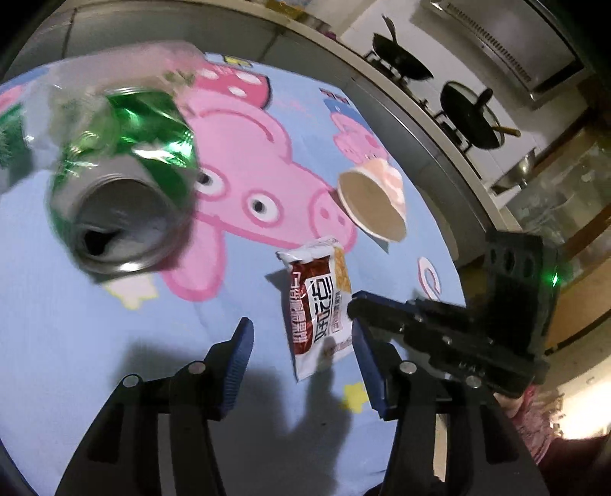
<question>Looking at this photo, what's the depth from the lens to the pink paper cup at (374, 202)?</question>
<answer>Its depth is about 214 mm.</answer>
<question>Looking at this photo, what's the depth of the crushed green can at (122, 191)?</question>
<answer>Its depth is about 66 mm.</answer>
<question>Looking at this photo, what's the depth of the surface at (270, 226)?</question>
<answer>Its depth is about 169 mm.</answer>
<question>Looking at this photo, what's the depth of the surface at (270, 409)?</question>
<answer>Its depth is about 117 mm.</answer>
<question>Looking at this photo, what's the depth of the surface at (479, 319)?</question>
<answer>Its depth is about 152 mm.</answer>
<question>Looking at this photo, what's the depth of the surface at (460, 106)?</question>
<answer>Its depth is about 527 mm.</answer>
